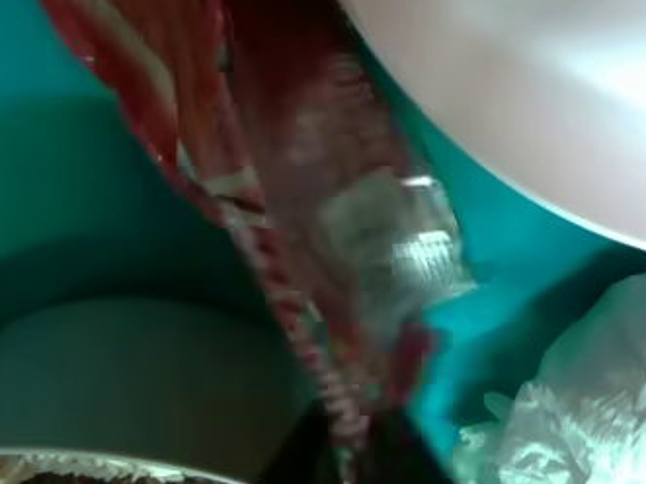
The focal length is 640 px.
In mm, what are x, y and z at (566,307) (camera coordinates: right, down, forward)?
(55, 15, 141)

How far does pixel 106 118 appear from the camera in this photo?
0.386 feet

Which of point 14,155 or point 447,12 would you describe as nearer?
point 447,12

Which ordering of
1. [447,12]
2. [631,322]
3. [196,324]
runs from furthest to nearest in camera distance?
[196,324], [631,322], [447,12]

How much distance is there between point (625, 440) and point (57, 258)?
0.118 meters

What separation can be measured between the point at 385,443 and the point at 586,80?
0.190 ft

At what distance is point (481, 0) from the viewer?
0.080 m

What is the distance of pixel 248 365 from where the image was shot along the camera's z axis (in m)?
0.131

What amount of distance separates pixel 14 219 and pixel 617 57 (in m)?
0.118

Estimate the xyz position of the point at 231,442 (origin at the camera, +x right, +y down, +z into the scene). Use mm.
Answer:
(-15, 34, 110)

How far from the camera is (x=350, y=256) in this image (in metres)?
0.104

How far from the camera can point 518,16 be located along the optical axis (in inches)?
3.22

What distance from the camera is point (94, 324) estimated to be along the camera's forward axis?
13.2 cm

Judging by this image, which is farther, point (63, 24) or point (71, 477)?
point (71, 477)

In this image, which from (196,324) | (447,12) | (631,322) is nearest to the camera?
(447,12)

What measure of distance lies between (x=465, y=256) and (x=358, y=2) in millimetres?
68

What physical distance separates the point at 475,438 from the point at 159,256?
3.28 inches

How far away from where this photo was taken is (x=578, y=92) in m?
0.089

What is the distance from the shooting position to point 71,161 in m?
0.124

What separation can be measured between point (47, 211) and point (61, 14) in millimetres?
51

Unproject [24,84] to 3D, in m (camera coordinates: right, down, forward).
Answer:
(-0.053, -0.028, 0.114)

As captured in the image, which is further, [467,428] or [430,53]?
[467,428]

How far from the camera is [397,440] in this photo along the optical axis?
79 mm
